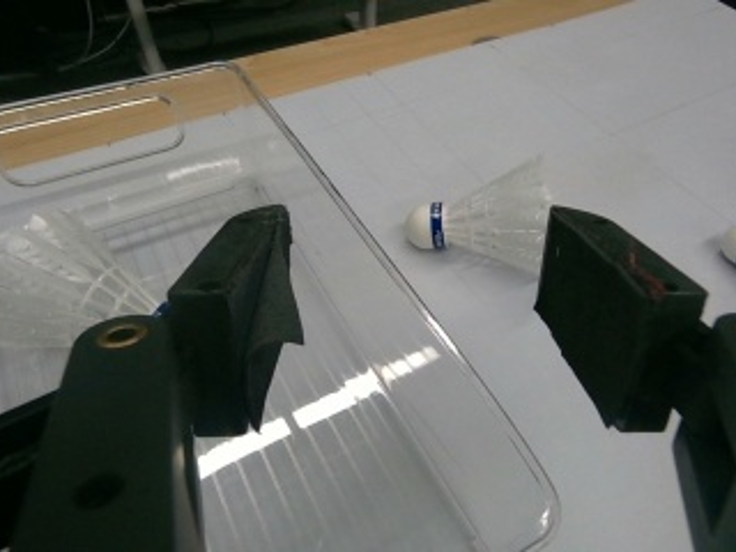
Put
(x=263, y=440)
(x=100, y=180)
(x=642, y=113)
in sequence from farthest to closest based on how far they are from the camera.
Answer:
(x=642, y=113) > (x=100, y=180) > (x=263, y=440)

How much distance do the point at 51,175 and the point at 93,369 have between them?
11.92 inches

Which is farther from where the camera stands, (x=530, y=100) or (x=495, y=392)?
(x=530, y=100)

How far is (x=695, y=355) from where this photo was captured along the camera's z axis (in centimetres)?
7.4

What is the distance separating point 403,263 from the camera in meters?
0.280

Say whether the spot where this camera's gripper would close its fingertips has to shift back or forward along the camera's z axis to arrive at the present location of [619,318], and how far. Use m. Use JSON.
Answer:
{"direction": "back", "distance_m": 0.025}

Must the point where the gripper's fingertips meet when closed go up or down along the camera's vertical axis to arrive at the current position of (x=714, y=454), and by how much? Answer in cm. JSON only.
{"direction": "down", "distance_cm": 3.0}

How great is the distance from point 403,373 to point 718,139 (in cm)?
32.2

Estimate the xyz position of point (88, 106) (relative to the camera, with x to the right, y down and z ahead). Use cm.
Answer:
(-13.1, -7.9, 24.0)

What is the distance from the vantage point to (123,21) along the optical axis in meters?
1.571

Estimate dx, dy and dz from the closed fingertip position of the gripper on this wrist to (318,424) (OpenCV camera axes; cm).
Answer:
(-3.1, 7.0, 11.2)

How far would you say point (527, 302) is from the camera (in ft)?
0.874

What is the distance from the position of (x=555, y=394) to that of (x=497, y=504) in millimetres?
61

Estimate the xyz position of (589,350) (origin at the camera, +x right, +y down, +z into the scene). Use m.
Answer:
(0.042, 0.014, 0.092)

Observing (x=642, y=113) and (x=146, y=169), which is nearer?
(x=146, y=169)

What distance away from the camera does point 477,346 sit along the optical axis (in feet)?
0.814

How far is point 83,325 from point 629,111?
0.398 meters

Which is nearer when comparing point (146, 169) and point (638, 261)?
point (638, 261)

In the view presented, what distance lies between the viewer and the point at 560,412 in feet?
0.743

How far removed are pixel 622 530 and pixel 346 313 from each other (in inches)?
6.05

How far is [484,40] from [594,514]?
42.6 cm

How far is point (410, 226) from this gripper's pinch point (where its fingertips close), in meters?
0.172

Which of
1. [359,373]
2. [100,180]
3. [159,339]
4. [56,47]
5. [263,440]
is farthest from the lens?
[56,47]

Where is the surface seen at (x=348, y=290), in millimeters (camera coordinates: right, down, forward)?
(-10, 8, 266)

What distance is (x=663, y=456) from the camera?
0.215 meters

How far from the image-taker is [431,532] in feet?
0.635

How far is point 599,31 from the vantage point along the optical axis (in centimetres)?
46.6
